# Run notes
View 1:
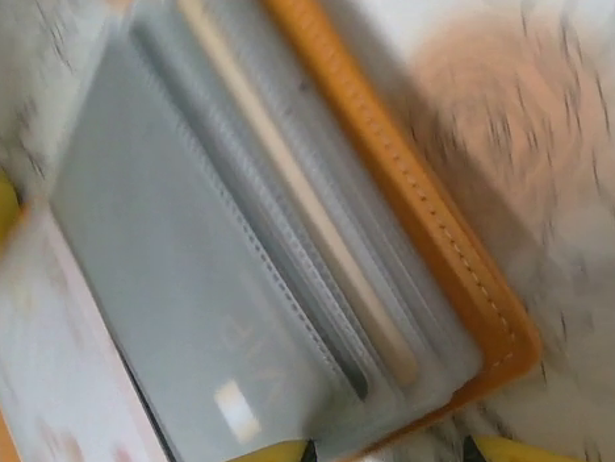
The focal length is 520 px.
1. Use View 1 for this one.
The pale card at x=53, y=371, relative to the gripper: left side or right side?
Left.
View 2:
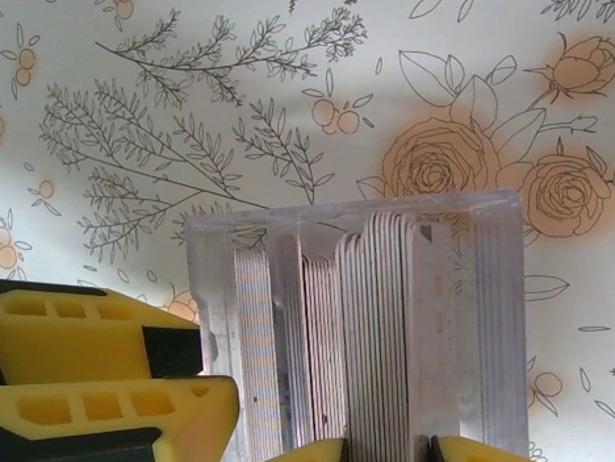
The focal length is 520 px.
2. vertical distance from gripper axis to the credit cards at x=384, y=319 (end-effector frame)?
Up: 1.0 in.
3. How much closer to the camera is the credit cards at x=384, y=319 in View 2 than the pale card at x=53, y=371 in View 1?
2.1 in.
